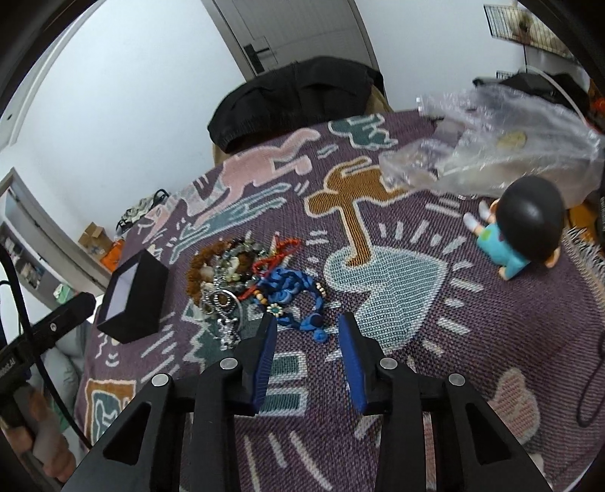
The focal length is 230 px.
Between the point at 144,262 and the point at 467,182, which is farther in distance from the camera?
the point at 144,262

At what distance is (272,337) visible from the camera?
0.10 m

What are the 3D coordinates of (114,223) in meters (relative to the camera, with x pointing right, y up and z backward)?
(-1.961, 0.374, -1.755)

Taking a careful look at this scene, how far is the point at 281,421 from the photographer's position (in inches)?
5.82

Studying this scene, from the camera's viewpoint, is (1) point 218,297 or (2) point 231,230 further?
(2) point 231,230

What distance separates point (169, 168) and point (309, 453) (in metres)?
1.98

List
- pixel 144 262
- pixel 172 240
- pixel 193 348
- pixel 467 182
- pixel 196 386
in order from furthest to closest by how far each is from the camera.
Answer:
pixel 172 240 > pixel 144 262 > pixel 193 348 > pixel 467 182 > pixel 196 386

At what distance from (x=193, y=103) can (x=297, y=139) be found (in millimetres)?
1411

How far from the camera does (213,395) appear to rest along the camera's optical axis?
6.0 cm

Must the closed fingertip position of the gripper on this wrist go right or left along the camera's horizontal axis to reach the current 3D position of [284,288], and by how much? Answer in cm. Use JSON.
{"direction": "left", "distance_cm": 2.1}

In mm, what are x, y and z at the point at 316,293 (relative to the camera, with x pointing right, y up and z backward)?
(8, -28, -197)

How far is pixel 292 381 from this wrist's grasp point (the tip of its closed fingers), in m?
0.07

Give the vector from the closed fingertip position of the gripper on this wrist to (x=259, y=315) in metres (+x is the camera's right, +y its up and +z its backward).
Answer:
(-0.047, -0.016, -0.090)

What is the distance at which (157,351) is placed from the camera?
9.33 inches

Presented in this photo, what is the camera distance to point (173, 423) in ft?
0.17

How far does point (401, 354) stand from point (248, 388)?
12.5 centimetres

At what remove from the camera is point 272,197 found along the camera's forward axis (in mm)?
337

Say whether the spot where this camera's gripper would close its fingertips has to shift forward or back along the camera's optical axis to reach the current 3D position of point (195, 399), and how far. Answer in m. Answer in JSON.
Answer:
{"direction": "back", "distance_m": 0.072}

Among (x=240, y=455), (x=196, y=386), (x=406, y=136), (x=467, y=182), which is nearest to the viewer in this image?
(x=196, y=386)

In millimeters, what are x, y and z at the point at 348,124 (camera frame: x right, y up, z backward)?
(76, 249, -370)

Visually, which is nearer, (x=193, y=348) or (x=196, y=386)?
(x=196, y=386)

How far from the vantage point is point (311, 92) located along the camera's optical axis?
0.47 meters

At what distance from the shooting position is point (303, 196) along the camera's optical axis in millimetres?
308

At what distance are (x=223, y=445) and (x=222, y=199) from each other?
1.362 ft

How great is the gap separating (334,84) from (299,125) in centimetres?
14.5

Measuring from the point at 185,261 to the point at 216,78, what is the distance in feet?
4.91

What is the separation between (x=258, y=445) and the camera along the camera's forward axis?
140mm
